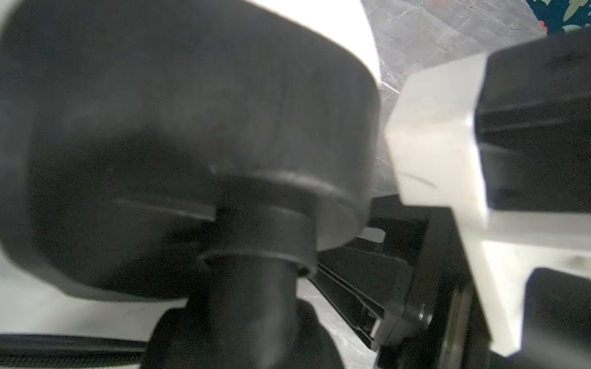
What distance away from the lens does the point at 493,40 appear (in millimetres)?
552

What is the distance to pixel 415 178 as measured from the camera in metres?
0.087

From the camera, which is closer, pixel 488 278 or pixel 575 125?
pixel 575 125

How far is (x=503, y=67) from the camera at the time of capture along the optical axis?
7.8 cm

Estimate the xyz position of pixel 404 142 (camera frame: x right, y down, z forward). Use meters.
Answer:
(0.027, -0.010, 0.081)

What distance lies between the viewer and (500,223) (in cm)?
8.3

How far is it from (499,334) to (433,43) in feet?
1.536

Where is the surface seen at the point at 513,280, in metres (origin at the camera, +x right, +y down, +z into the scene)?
(0.069, 0.029, 0.107)

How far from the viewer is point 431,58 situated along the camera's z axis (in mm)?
469

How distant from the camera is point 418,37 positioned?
478 mm

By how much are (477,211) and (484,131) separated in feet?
0.072

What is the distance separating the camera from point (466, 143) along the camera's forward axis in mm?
74

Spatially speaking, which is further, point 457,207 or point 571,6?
point 571,6

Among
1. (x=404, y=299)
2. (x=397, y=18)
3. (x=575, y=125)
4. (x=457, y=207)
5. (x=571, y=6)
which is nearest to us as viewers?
(x=575, y=125)

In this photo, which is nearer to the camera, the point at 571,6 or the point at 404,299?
the point at 404,299

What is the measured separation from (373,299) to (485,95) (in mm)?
81

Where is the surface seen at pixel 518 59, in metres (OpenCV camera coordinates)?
(0.050, -0.027, 0.077)

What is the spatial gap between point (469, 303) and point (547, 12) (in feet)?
2.593

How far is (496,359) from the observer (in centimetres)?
12.0

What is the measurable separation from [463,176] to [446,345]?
6.7cm

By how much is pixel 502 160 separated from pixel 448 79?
0.081ft

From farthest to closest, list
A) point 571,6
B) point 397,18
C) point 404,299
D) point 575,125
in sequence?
point 571,6
point 397,18
point 404,299
point 575,125

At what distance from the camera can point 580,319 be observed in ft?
0.390
